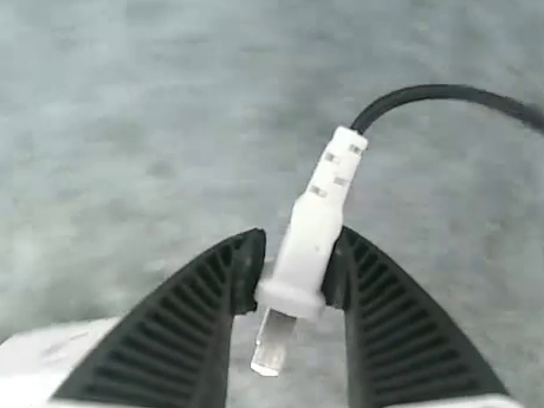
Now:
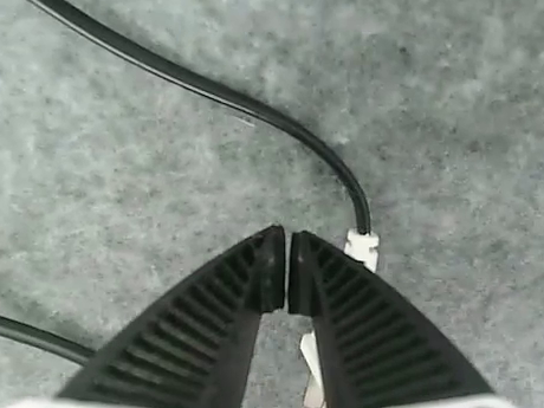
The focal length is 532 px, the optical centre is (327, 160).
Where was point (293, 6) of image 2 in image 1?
out of view
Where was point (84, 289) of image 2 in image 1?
out of view
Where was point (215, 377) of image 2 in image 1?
on the gripper
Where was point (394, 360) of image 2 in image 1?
on the gripper
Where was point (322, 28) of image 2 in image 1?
out of view
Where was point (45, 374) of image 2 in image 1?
out of view
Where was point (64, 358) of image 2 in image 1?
out of view
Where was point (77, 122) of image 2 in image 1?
out of view
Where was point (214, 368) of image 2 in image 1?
on the gripper
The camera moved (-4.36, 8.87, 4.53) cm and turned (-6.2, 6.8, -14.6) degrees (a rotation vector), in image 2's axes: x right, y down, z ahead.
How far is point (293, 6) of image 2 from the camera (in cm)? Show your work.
Same point in image 1: out of view, so can't triangulate
Estimated depth ≈ 12.8 cm
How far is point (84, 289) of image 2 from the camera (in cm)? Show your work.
Same point in image 1: out of view, so can't triangulate
Estimated depth ≈ 14.6 cm
